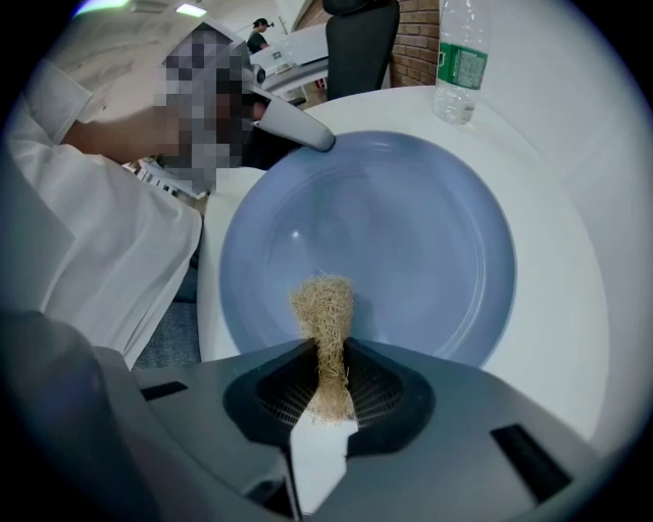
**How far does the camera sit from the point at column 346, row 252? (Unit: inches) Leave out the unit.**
5.5

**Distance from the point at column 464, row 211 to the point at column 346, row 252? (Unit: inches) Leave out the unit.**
4.4

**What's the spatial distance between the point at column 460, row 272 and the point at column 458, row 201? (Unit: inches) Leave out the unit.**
2.5

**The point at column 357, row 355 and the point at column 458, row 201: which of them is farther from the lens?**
point at column 458, row 201

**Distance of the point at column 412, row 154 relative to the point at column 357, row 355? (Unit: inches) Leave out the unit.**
7.0

